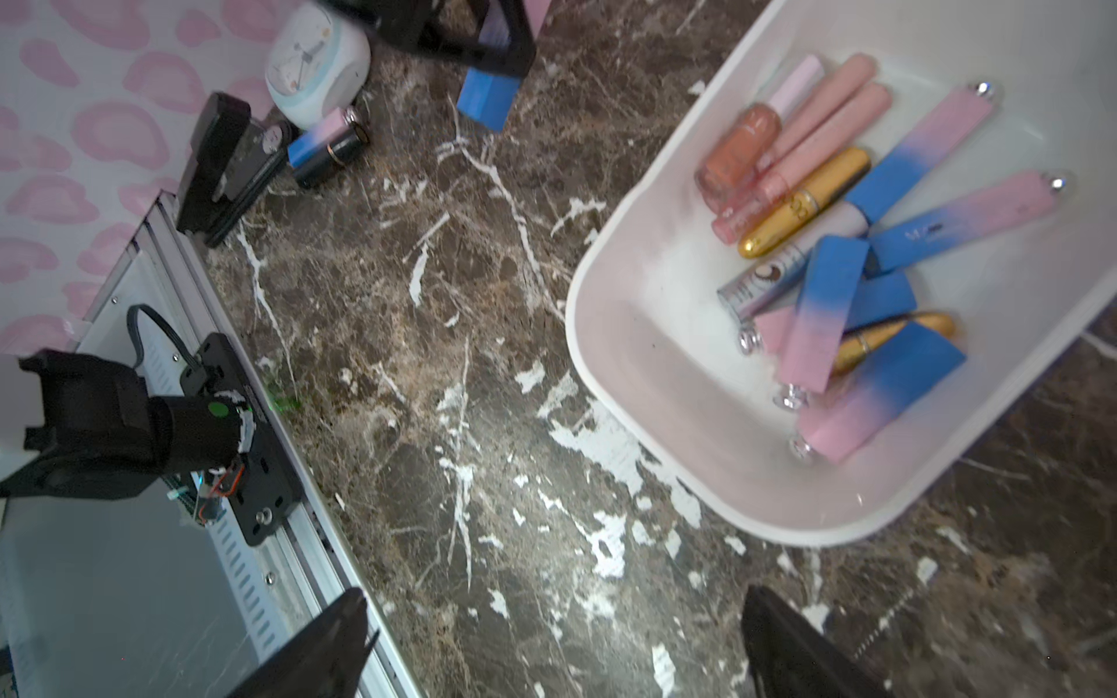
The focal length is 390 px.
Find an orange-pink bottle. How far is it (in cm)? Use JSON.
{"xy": [727, 168], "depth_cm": 21.3}
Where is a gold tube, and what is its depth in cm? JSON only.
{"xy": [863, 340], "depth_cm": 19.9}
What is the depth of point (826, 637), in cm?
20.5
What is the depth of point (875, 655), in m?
0.197
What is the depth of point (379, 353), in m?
0.331
